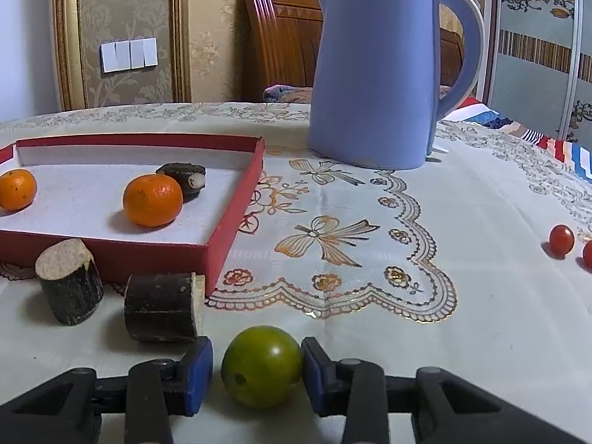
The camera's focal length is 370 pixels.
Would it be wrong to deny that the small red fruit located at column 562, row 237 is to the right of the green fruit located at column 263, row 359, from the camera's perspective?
yes

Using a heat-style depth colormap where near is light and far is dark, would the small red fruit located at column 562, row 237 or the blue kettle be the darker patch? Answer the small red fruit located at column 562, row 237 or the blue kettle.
the blue kettle

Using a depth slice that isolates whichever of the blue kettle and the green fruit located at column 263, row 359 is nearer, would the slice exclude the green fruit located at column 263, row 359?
no

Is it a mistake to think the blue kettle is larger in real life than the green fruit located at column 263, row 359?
no

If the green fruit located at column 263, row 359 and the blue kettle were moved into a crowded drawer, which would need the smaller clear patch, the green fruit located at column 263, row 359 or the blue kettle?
the green fruit

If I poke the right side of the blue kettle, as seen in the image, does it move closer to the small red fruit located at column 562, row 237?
no

